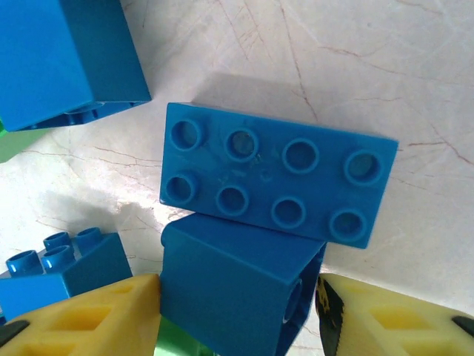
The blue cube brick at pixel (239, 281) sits 2 centimeters from the gripper's fingertips.
